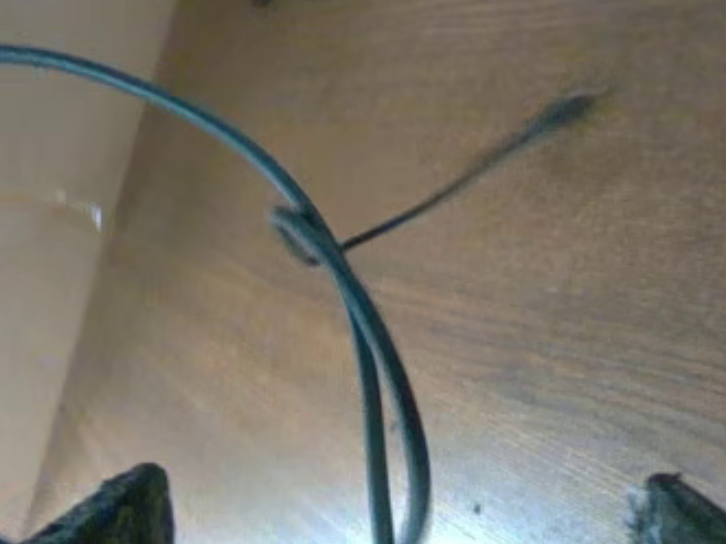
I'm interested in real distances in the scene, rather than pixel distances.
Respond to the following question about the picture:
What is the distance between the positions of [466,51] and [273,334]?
0.221 m

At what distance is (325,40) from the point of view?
1.670ft

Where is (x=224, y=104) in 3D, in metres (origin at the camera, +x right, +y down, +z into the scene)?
(-0.121, -0.149, 0.635)

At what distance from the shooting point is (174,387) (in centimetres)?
59.0

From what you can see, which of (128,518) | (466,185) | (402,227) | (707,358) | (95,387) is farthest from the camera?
(95,387)

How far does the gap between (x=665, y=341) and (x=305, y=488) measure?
23.6cm

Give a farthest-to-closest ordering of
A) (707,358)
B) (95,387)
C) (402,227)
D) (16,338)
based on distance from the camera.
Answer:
(16,338), (95,387), (402,227), (707,358)

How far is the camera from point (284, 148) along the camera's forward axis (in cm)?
52.4

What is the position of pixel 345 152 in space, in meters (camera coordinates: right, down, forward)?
(-0.010, -0.076, 0.453)

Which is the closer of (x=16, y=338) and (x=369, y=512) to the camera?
(x=369, y=512)

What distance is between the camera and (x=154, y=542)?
0.300 feet

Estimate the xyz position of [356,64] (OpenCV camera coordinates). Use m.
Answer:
(-0.004, -0.137, 0.466)

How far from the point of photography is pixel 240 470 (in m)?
0.477

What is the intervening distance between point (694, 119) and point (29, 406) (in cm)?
79.0

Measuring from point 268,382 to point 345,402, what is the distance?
0.291 ft

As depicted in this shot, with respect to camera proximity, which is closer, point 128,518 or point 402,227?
point 128,518

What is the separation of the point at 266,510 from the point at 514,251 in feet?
0.761

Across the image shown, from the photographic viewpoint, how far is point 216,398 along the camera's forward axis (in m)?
0.526

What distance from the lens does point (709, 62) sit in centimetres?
25.5

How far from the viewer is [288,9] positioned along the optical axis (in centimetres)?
57.5

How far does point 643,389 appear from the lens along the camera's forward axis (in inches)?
9.89

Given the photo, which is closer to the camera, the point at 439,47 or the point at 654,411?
the point at 654,411

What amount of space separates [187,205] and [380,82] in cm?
28.3
